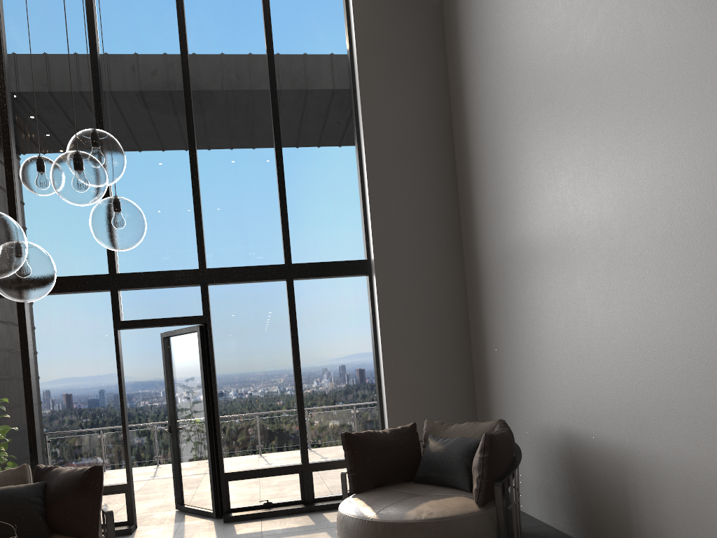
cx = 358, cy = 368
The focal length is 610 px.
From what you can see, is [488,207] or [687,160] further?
[488,207]

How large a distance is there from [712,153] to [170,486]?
738 cm

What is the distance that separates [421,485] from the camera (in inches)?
195

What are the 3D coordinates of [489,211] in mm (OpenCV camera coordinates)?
(1205, -1447, 5627)

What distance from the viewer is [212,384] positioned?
6.23 meters

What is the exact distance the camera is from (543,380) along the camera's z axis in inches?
192

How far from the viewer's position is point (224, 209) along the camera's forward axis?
20.5ft

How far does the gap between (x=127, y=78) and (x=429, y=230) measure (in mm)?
3390

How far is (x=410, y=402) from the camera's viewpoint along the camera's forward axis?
629cm

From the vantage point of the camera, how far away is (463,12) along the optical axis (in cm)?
585

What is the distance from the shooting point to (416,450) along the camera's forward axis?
522 cm

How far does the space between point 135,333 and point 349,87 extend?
1841cm

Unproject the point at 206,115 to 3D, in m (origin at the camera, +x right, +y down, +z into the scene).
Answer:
(-1.54, -2.58, 6.24)

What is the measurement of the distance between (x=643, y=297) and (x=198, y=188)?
4.37m

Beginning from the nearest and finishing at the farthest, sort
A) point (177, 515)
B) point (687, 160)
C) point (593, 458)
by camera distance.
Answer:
point (687, 160), point (593, 458), point (177, 515)

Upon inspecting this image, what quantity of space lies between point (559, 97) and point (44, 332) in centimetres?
501

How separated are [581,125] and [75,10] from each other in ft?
16.7

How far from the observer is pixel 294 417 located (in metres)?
6.36

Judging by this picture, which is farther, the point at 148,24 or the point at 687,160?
the point at 148,24

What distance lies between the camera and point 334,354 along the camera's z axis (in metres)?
6.43

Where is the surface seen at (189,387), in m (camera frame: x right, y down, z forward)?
(-1.79, 0.19, 6.48)

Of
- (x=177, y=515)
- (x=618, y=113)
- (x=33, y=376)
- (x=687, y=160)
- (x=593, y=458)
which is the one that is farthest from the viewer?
(x=177, y=515)

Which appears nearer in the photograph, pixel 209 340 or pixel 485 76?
pixel 485 76
